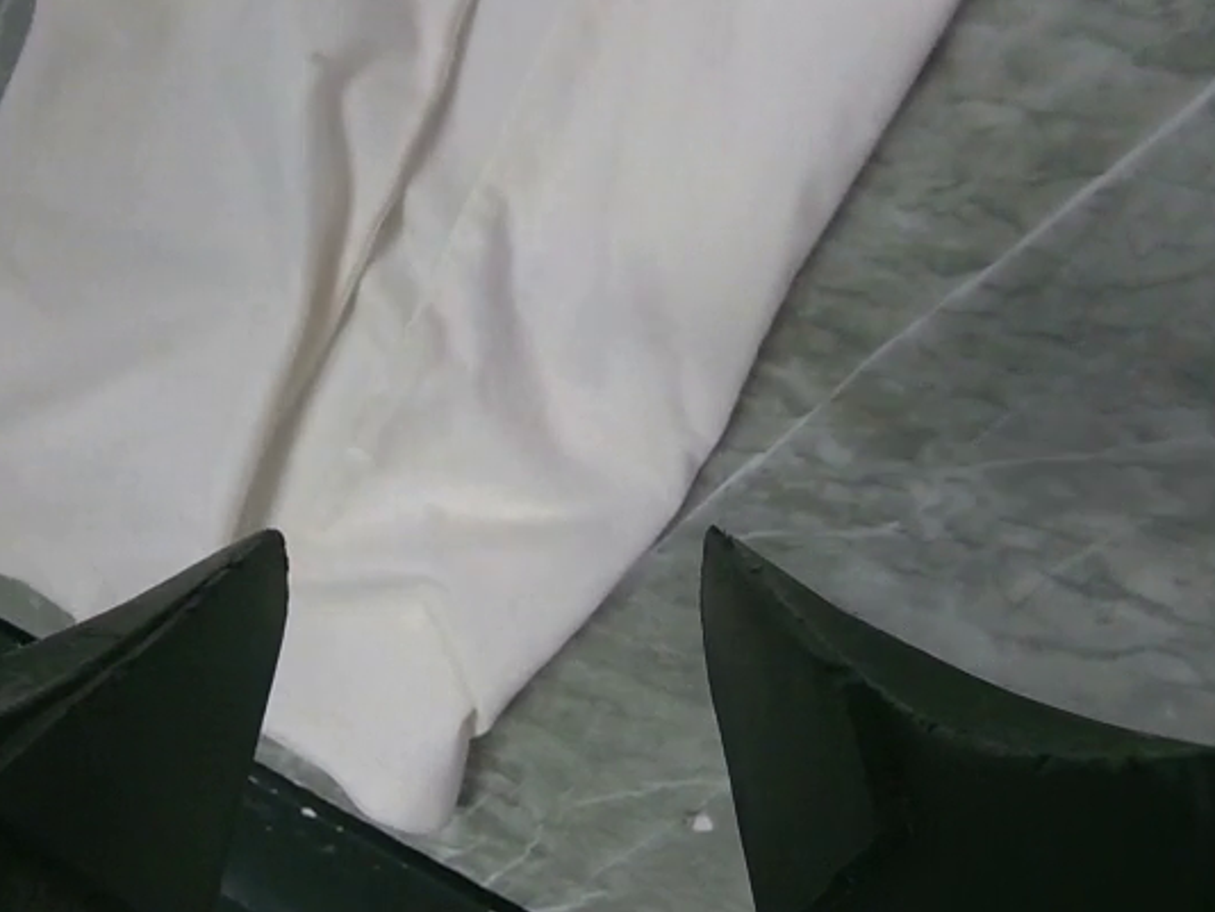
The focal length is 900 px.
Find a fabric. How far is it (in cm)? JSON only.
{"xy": [403, 219], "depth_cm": 25.6}
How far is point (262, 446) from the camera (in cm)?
29.4
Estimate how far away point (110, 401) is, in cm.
30.3
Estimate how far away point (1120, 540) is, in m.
0.23
